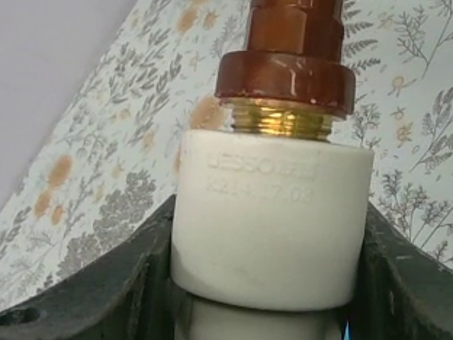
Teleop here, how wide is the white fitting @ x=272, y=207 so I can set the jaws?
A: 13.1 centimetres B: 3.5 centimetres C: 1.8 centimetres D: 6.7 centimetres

B: 3.5 centimetres

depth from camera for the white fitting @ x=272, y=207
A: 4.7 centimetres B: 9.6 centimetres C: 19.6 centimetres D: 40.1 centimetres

B: 9.6 centimetres

